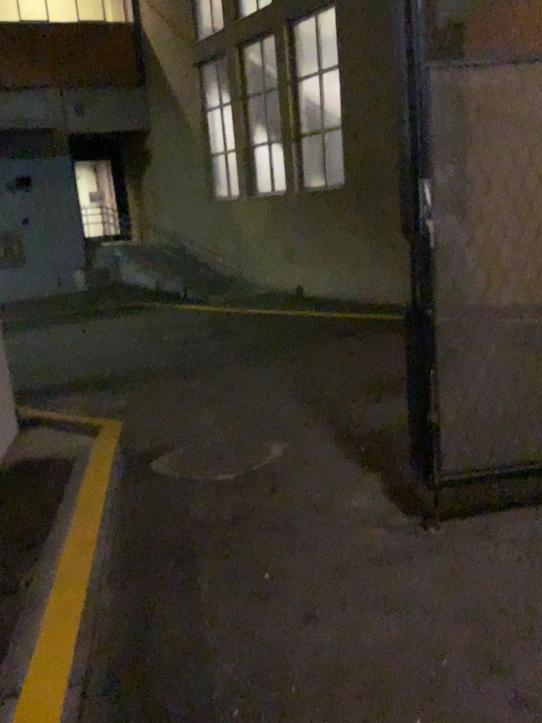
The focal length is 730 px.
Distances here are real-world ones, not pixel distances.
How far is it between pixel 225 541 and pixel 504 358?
60.4 inches

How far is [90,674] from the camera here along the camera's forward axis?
2427 mm

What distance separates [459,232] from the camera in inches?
125

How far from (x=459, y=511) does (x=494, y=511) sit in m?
0.16

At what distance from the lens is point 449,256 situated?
318 cm

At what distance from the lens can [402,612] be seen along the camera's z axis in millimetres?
2667

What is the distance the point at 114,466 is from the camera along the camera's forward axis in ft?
14.8

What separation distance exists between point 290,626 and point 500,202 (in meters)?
1.95

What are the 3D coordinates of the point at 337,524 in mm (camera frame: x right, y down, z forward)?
(321, 783, 3481)

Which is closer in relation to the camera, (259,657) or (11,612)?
(259,657)

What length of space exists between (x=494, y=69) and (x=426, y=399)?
1.41 m

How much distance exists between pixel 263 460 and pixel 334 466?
46cm

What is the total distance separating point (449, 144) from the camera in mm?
3092

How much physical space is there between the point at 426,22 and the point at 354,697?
2560 millimetres

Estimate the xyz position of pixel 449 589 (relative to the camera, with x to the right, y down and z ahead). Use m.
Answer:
(0.69, 0.88, 2.81)

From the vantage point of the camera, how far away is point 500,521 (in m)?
3.35

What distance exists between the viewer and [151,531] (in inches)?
140

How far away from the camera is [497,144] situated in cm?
309

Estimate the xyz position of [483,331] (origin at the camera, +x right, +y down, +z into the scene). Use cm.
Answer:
(96, -14, 328)
